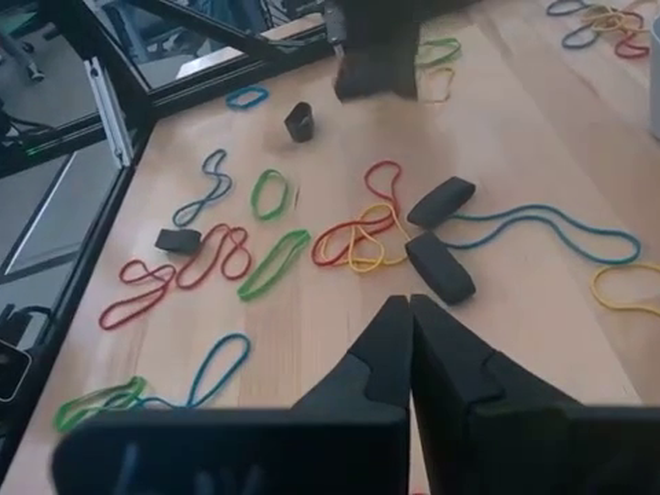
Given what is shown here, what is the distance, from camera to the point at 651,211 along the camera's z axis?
0.923 ft

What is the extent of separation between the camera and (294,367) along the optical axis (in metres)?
0.307

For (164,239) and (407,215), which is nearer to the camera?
(407,215)

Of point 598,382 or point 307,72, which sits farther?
point 307,72

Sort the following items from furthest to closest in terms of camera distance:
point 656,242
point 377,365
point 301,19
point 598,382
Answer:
point 301,19 > point 656,242 > point 598,382 > point 377,365

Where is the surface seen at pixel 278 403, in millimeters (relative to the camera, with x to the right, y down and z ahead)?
(-33, 101, 293)

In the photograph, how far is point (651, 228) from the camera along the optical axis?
272 mm

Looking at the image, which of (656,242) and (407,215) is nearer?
(656,242)

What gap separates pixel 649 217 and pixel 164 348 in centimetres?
36.7

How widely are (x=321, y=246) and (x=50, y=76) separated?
420.4 cm

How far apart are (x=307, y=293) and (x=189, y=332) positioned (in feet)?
0.335

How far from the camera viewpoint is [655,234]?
269 millimetres

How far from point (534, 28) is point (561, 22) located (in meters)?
0.029

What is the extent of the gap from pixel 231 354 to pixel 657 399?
0.268 metres

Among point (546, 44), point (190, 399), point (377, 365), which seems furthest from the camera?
point (546, 44)

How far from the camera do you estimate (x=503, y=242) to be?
310 millimetres

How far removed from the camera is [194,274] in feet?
1.358

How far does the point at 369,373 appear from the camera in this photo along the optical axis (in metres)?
0.066

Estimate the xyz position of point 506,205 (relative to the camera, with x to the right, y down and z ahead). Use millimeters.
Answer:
(135, -32, 331)

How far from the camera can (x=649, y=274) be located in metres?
0.254

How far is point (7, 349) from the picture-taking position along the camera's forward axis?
382mm

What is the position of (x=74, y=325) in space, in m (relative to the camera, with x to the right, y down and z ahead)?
(-0.233, 0.071, 0.428)

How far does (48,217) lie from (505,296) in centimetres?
257.2
